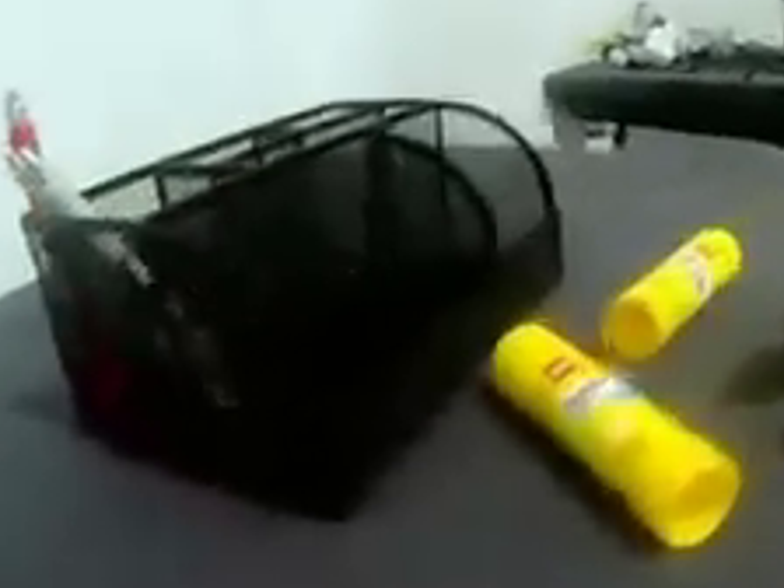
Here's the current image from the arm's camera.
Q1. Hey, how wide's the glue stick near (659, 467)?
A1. Approximately 3 centimetres.

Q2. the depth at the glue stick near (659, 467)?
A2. Around 21 centimetres.

